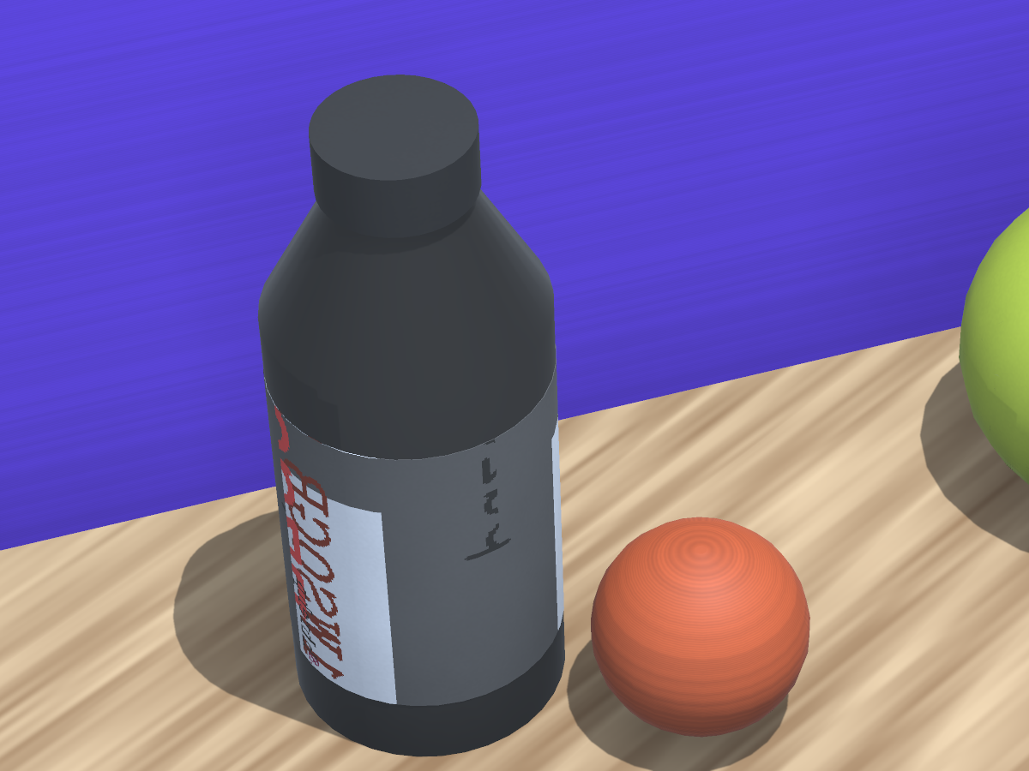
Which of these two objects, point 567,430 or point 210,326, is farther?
point 567,430

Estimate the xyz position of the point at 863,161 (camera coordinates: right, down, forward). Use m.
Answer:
(0.073, -0.047, 0.721)

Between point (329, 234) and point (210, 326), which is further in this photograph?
point (210, 326)

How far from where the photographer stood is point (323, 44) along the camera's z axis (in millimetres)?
659

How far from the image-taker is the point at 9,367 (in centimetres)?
68.9

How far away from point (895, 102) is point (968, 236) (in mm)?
46

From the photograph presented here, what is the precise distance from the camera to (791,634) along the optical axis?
2.149ft

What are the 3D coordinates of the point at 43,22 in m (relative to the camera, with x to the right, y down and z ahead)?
(-0.088, -0.068, 0.637)

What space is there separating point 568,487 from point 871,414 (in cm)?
6.9

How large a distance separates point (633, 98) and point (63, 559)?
0.154 m

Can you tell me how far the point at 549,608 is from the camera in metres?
0.668

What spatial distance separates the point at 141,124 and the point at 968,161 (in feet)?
0.602

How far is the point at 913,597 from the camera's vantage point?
0.702 m

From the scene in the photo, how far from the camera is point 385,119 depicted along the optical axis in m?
0.604

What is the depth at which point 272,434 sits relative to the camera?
0.642 metres

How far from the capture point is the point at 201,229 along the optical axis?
68.0 centimetres

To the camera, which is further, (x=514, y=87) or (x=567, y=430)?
(x=567, y=430)
